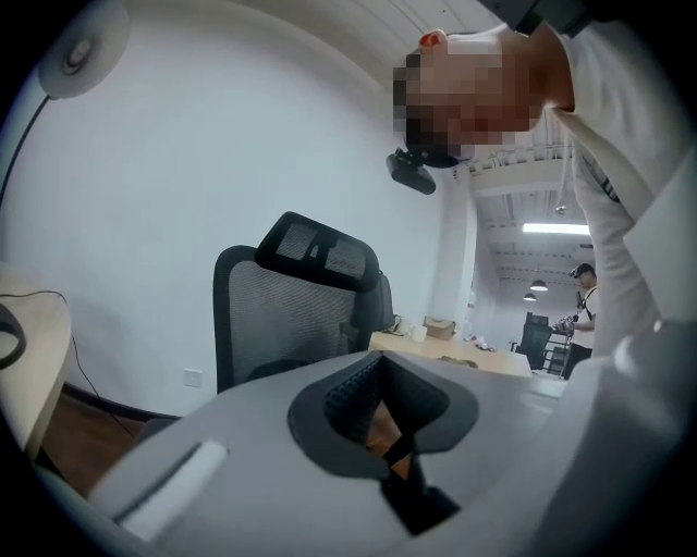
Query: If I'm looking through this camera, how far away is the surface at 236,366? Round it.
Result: about 0.29 metres
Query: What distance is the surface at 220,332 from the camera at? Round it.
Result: about 0.28 metres
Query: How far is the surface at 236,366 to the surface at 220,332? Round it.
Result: about 0.09 metres
